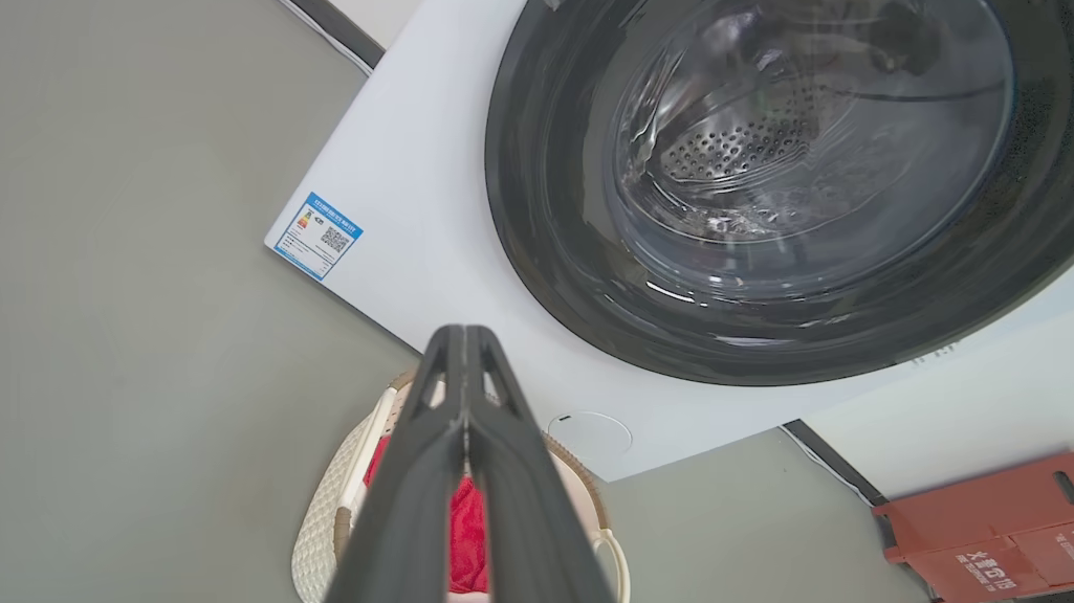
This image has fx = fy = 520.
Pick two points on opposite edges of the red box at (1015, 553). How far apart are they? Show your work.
True size ≈ 27.7 cm
Endpoints: (995, 472), (1027, 597)
Size in pixels = sqrt((1027 - 995)^2 + (597 - 472)^2) = 129 px
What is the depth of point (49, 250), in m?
0.51
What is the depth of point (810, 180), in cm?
45.7
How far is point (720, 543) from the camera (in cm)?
87.4
